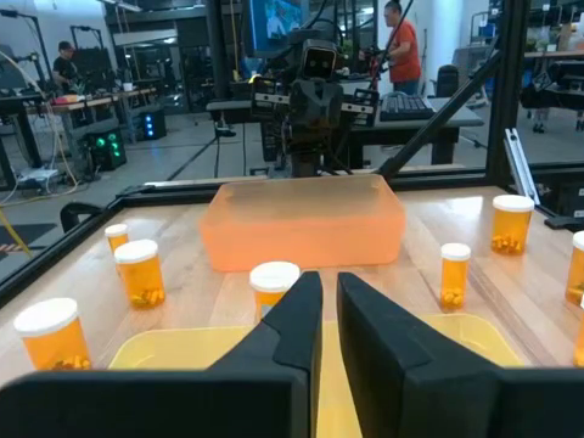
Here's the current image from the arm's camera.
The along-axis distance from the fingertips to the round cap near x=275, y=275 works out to 211 millimetres.
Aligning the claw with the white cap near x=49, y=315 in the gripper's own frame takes 204 millimetres to the left and 119 millimetres down.
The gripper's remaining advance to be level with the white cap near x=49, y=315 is 168 millimetres.
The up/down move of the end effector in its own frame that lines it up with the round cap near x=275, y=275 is 105 millimetres down.
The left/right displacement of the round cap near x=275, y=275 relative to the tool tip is 27 millimetres to the left.
